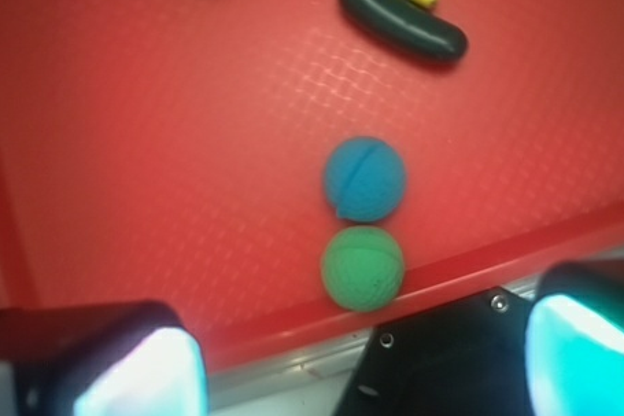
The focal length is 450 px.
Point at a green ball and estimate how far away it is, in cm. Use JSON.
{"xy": [361, 268], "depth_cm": 20.2}
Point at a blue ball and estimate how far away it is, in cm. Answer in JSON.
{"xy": [364, 177], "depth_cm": 20.6}
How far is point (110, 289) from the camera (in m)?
0.235
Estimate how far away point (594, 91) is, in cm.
24.4
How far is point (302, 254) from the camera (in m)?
0.238
